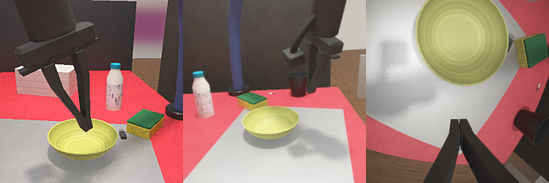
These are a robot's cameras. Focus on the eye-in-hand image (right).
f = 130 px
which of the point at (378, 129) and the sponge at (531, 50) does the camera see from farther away the sponge at (531, 50)
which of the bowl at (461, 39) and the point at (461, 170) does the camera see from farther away the point at (461, 170)
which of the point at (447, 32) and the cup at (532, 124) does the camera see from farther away the cup at (532, 124)
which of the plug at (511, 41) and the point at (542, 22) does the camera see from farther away the point at (542, 22)
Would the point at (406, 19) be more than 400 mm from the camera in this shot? nope
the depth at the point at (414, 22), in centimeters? approx. 17 cm
